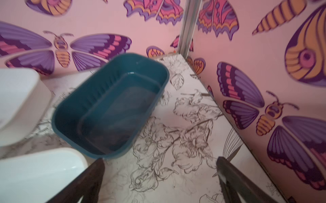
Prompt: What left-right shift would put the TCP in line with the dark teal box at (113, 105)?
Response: Something like 5.1 in to the left.

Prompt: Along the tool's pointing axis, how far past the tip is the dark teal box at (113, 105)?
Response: 8.1 in in the pointing direction.

